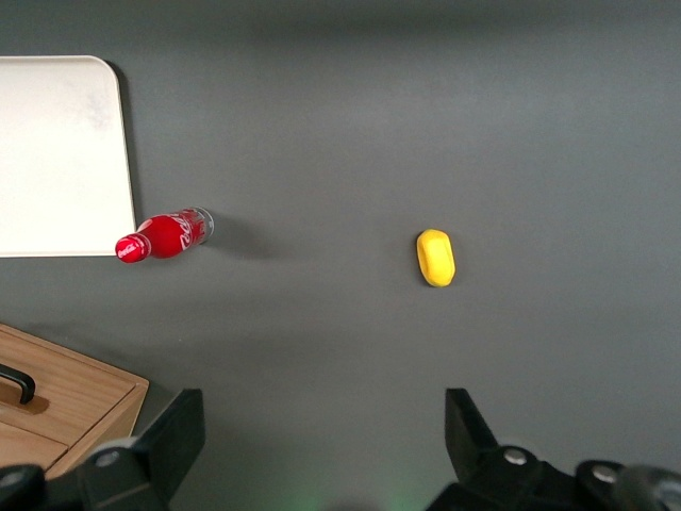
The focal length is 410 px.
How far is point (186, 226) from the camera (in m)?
0.495
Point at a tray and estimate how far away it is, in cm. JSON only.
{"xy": [53, 160], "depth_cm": 57.0}
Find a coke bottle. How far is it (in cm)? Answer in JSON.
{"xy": [162, 235], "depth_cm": 45.2}
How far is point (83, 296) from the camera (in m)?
0.612
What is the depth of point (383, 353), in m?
0.631
